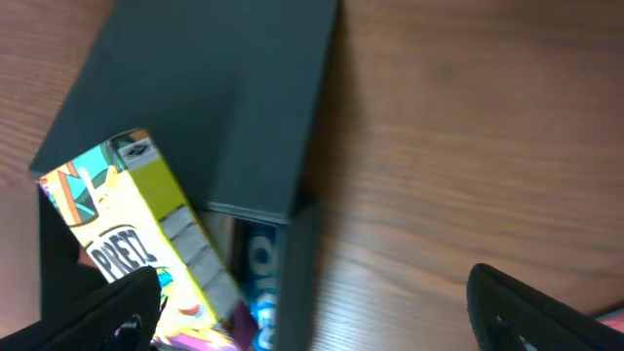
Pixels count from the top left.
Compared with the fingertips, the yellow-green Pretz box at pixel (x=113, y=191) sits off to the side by 10.5 centimeters left.
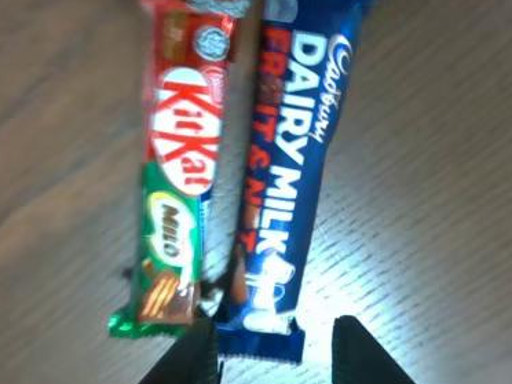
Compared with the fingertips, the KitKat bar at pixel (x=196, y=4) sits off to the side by 2.2 centimeters left.
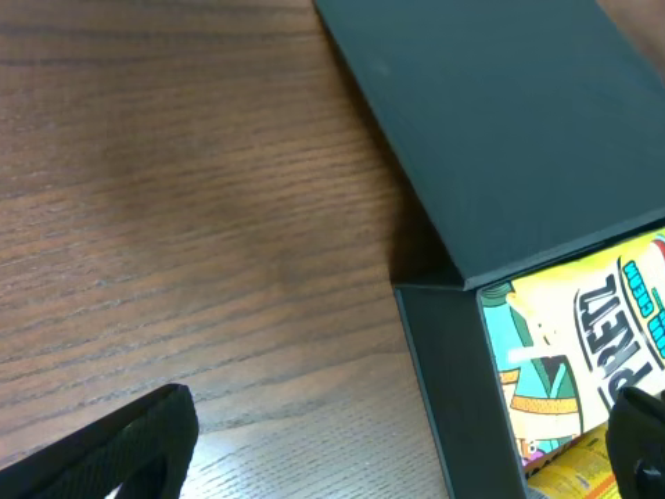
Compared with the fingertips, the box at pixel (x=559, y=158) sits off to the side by 8.1 centimeters right.
